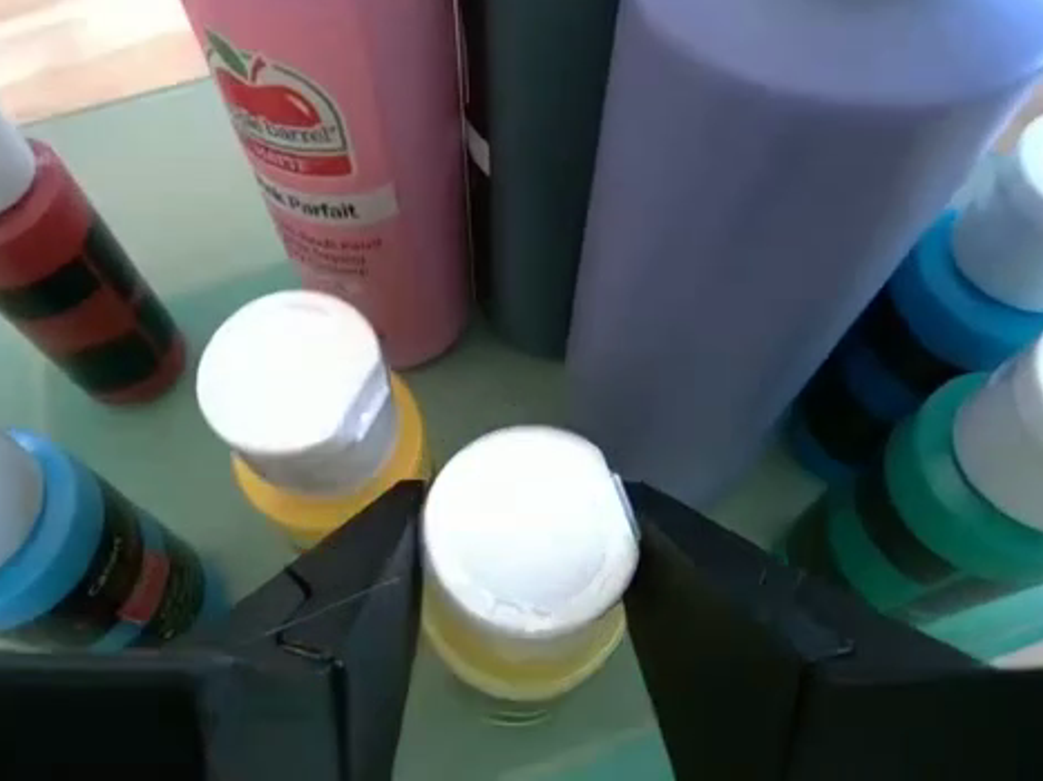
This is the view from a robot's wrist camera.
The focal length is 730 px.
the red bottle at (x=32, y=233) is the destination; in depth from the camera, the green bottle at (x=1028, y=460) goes farther
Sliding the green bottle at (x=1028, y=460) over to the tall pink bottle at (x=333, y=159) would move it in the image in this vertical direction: up.
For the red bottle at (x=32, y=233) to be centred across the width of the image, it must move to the right.
